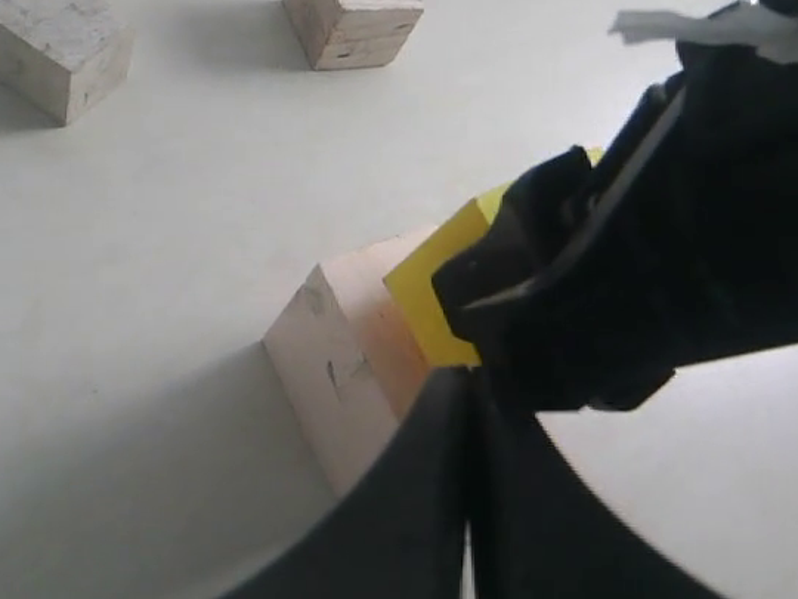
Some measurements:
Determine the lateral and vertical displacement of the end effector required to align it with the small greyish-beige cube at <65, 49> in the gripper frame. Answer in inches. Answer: The in-plane displacement from the gripper axis to the small greyish-beige cube at <65, 49> amounts to 6.3 inches left and 1.4 inches up.
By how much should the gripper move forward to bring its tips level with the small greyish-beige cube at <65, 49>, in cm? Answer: The axial distance from the jaws to the small greyish-beige cube at <65, 49> is 19.6 centimetres.
